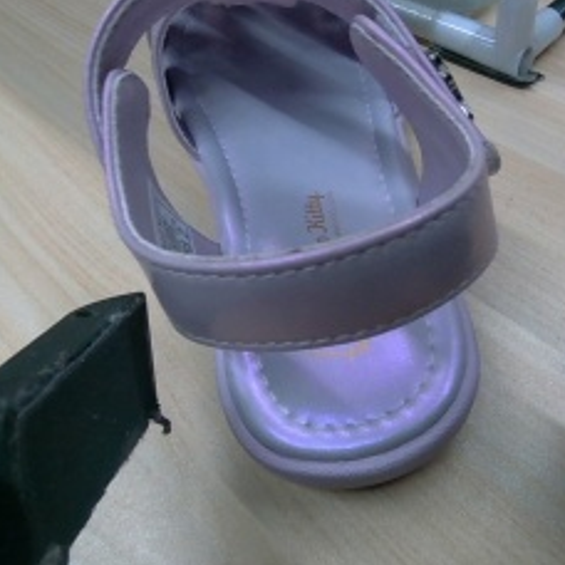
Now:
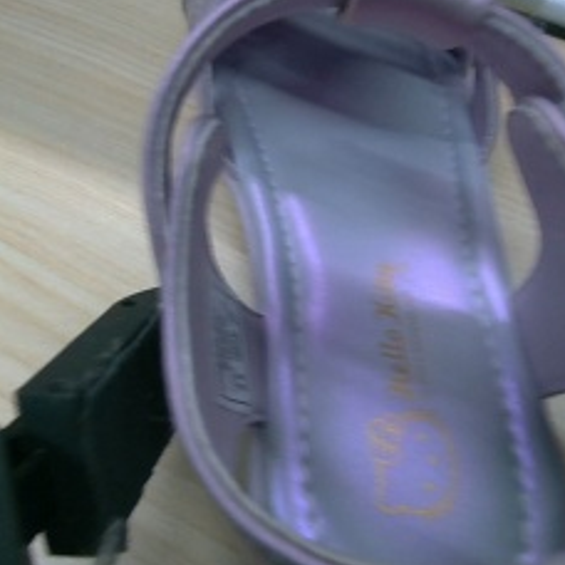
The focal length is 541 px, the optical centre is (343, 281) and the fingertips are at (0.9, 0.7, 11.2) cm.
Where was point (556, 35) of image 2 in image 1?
[449, 60]
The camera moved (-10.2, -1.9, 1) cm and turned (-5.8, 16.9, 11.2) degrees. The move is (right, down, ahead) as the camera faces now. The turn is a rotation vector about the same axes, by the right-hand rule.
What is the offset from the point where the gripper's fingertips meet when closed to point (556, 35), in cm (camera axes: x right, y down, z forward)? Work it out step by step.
Match in image 1: (449, 60)
Lens distortion: small
With the camera's turn undone = (449, 60) rotated by (5.8, -16.9, -11.2) degrees = (237, -8)
Parallax in x = 237 - 556 = -319 px
Pixels from centre = 237 - 343 = -106 px
Depth = (focal length * move right - pixels from centre * move ahead) / parallax = (541 * (-10.2) - (-106) * 1) / (-319) = (-5518.2 - (-106)) / (-319) = -5412.2 / (-319) = 17.0 cm
Right of the camera = (x - centre x) * depth / focal length = (556 - 343) * 17.0 / 541 = 6.7 cm
Down from the camera = (y - centre y) * depth / focal length = (35 - 281) * 17.0 / 541 = -7.7 cm
From the fingertips = (right, down, depth) - fingertips = (6.7, -7.7, 17.0) - (0.9, 0.7, 11.2) = (5.8, -8.4, 5.8) cm
Would the fingertips close on that exact spot? no
